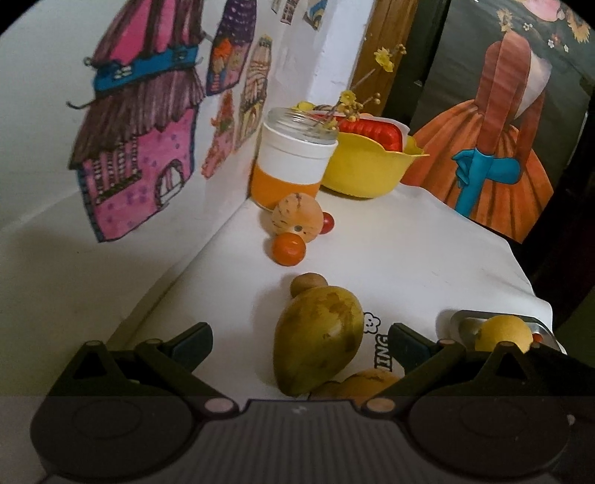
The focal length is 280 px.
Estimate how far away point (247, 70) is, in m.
0.170
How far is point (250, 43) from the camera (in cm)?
14.4
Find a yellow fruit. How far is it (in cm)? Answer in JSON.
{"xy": [504, 333], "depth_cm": 18.1}
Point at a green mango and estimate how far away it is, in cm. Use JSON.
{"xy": [318, 341], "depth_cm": 14.2}
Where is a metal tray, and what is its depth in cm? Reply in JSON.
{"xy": [457, 322], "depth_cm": 23.1}
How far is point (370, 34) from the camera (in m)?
0.373
